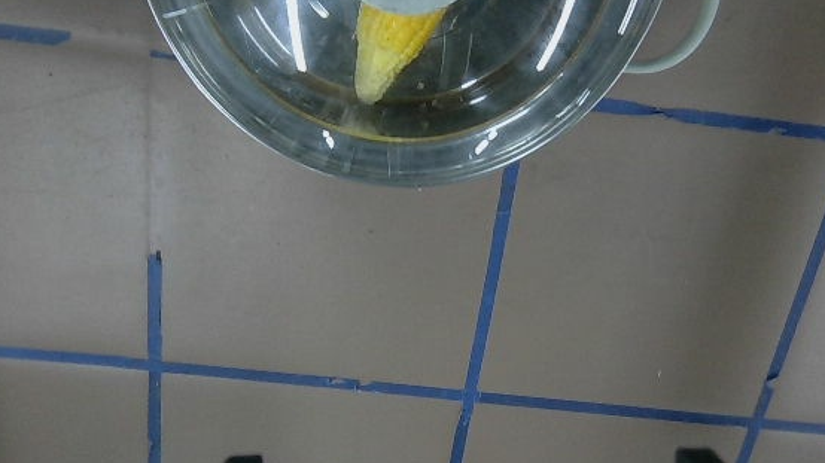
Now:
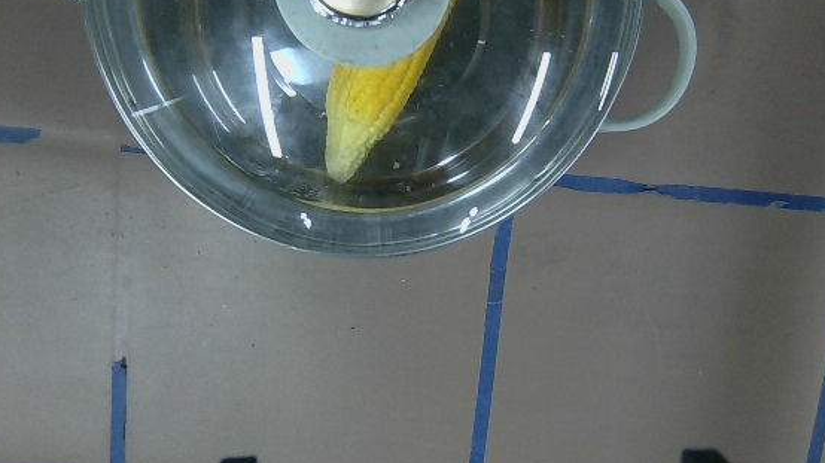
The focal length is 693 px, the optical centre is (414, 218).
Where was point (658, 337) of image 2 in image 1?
[652, 248]
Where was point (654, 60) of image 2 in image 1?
out of view
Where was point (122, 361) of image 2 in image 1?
[157, 253]
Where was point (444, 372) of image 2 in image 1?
[453, 274]
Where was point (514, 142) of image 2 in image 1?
[537, 77]
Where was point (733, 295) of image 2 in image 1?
[725, 213]
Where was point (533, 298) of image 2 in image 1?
[540, 210]
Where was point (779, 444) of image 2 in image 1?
[750, 345]
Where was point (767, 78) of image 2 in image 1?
[783, 8]
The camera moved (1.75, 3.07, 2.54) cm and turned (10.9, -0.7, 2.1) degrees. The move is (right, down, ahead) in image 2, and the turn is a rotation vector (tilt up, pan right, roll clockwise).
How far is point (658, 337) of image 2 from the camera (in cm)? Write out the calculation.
In image 1: (652, 248)
Lens distortion: small
Without the rotation = (652, 248) rotated by (-10.9, 0.7, -2.1) degrees = (671, 374)
Disparity in y = 374 - 337 = 37 px
Pixels from centre = 374 - 218 = 156 px
Depth = (focal length * move down - pixels from centre * move ahead) / disparity = (693 * 3.07 - 156 * 2.54) / 37 = (2127.51 - 396.24) / 37 = 1731.27 / 37 = 46.8 cm
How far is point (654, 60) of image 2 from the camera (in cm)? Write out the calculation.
In image 1: out of view, so can't triangulate
Estimated depth ≈ 43.6 cm
